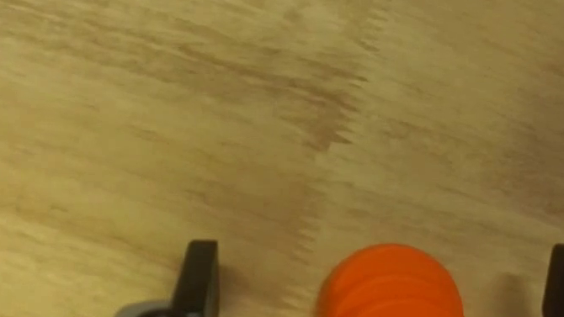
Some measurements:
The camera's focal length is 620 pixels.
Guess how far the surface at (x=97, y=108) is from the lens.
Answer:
16.7 cm.
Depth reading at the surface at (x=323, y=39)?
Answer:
I'd say 18.0 cm.
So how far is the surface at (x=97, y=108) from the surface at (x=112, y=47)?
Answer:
approx 1.8 cm
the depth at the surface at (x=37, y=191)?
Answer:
Close to 16.0 cm.
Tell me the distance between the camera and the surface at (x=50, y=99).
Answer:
The depth is 16.6 cm.
